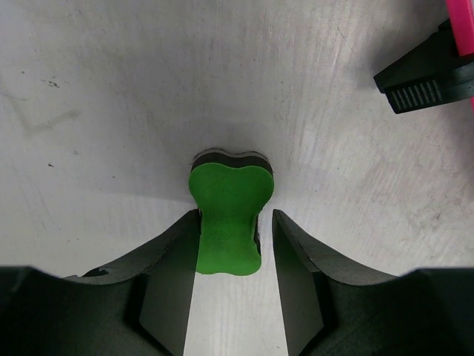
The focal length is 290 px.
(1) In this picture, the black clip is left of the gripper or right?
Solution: Easy: right.
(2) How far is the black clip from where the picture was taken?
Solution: Looks like 96 millimeters.
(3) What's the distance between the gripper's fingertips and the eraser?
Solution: roughly 20 millimeters
